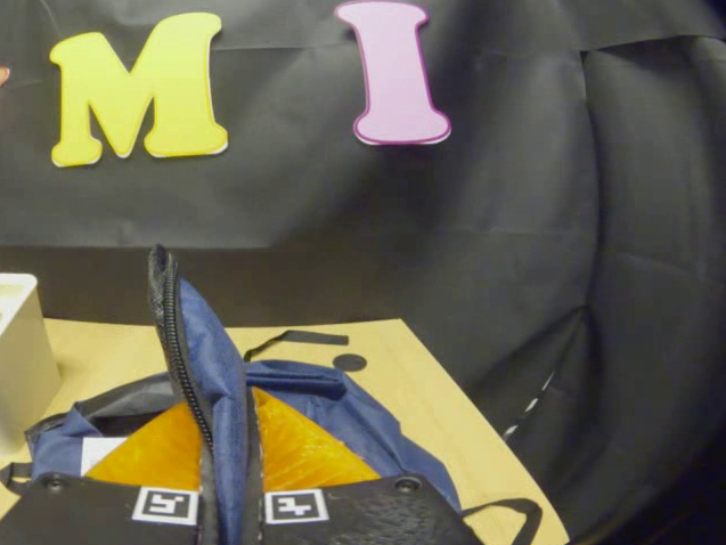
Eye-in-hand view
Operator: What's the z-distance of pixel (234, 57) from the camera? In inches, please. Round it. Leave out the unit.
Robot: 20
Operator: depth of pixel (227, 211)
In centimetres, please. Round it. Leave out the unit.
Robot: 58
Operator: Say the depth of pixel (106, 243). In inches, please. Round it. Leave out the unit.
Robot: 22
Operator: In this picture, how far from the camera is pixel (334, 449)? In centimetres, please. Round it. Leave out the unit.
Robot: 10
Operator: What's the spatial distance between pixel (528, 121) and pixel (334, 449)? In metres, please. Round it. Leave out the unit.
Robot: 0.71
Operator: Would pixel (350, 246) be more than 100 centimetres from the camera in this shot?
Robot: No.
